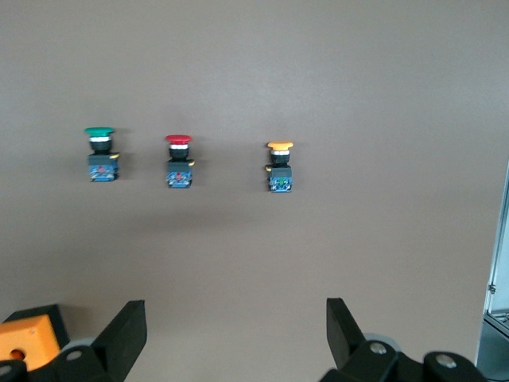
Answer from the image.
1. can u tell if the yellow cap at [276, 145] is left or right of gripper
right
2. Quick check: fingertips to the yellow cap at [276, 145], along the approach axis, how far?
0.322 metres
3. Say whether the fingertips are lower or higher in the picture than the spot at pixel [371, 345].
higher
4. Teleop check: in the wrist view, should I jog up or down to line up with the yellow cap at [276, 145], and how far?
up: 0.095 metres
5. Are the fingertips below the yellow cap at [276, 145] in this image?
yes
